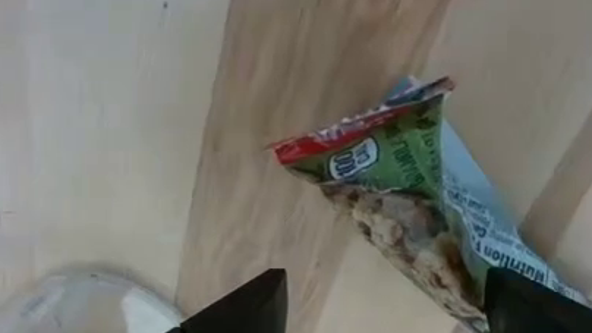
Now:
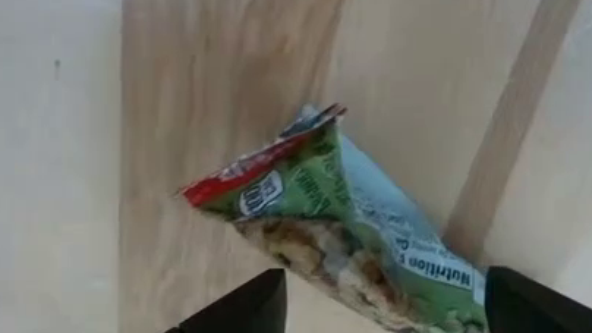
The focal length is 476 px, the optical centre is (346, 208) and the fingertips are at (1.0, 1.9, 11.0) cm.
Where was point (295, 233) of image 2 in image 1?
[381, 205]
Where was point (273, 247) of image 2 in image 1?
[357, 215]
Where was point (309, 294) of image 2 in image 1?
[384, 269]
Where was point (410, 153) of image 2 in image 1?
[501, 141]
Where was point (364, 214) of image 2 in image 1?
[449, 196]
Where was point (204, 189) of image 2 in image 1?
[296, 148]
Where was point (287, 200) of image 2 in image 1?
[380, 170]
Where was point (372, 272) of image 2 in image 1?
[452, 255]
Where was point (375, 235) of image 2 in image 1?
[458, 218]
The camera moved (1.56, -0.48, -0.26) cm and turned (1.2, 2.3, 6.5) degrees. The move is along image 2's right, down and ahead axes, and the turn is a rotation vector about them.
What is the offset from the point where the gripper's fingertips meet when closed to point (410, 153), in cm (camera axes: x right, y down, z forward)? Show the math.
Same point in image 1: (501, 141)
Lens distortion: small
Corrected for the turn = (501, 141) rotated by (-1.2, -2.3, -6.5) degrees = (472, 136)
Disparity in x = 472 - 410 = 62 px
Pixels from centre = 472 - 346 = 126 px
Depth = (focal length × move right - pixels from centre × move ahead) / disparity = (476 × 1.56 - 126 × (-0.26)) / 62 = (742.56 - (-32.76)) / 62 = 775.32 / 62 = 12.5 cm
Right of the camera = (x - centre x) × depth / focal length = (410 - 346) × 12.5 / 476 = 1.7 cm
Down from the camera = (y - centre y) × depth / focal length = (153 - 208) × 12.5 / 476 = -1.4 cm
Offset = (right, down, depth) - fingertips = (1.7, -1.4, 12.5) - (1.0, 1.9, 11.0) = (0.7, -3.3, 1.5) cm
Would closing now pinch that exact spot? no
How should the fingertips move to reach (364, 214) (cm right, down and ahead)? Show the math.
Same point in image 1: (449, 196)
Lens distortion: small
Corrected for the turn = (449, 196) rotated by (-1.2, -2.3, -6.5) degrees = (428, 196)
Disparity in x = 428 - 364 = 64 px
Pixels from centre = 428 - 346 = 82 px
Depth = (focal length × move right - pixels from centre × move ahead) / disparity = (476 × 1.56 - 82 × (-0.26)) / 64 = (742.56 - (-21.32)) / 64 = 763.88 / 64 = 11.9 cm
Right of the camera = (x - centre x) × depth / focal length = (364 - 346) × 11.9 / 476 = 0.5 cm
Down from the camera = (y - centre y) × depth / focal length = (214 - 208) × 11.9 / 476 = 0.2 cm
Offset = (right, down, depth) - fingertips = (0.5, 0.2, 11.9) - (1.0, 1.9, 11.0) = (-0.5, -1.7, 0.9) cm
Would closing now pinch that exact spot? maybe
